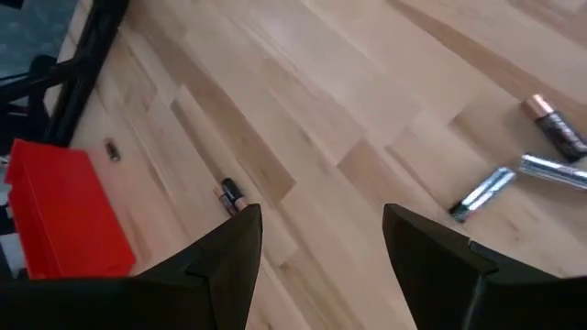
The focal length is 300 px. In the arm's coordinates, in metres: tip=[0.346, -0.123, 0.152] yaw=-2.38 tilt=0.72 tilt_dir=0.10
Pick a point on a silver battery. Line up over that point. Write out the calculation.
Silver battery: pixel (502, 177)
Where the gripper would land: (425, 199)
Gap right in the image ≈ 0.053 m
Gap up in the image ≈ 0.018 m
Image right, in the arm's axes = (cos(yaw), sin(yaw)) = (cos(-2.38), sin(-2.38)) = (-0.724, -0.690)
Image up, in the arm's axes = (-sin(yaw), cos(yaw)) = (0.690, -0.724)
Move = gap right × image right + gap up × image up = 0.053 × (-0.724, -0.690) + 0.018 × (0.690, -0.724) = (-0.026, -0.050) m
Target = tip + move = (0.346, -0.123) + (-0.026, -0.050) = (0.320, -0.173) m
Distance to move = √((-0.026)² + (-0.050)²) = 0.056 m
Lined up already (within 0.02 m)? 0.056 ≥ 0.02, so no
